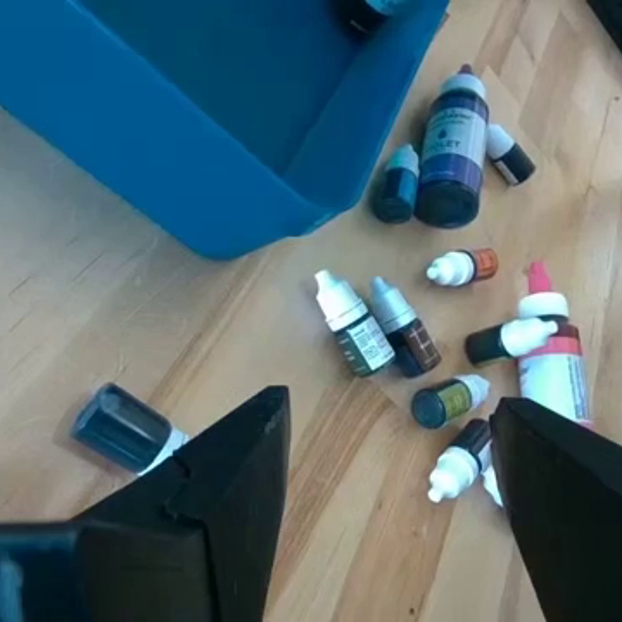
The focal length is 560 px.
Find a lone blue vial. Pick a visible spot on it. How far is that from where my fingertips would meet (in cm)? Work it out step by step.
Where the fingertips would meet: at (397, 414), depth ~ 11.0 cm
Lone blue vial: at (120, 425), depth ~ 16.9 cm
Ahead = object depth - fingertip depth = 16.9 - 11.0 = 5.9 cm
Right of the fingertips ~ -7.8 cm
Down from the fingertips ~ 1.4 cm
Distance = sqrt(ahead**2 + right**2 + down**2) = sqrt(5.9**2 + (-7.8)**2 + 1.4**2) = 9.9 cm
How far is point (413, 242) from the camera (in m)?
0.308
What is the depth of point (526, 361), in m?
0.300
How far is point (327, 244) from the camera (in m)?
0.268
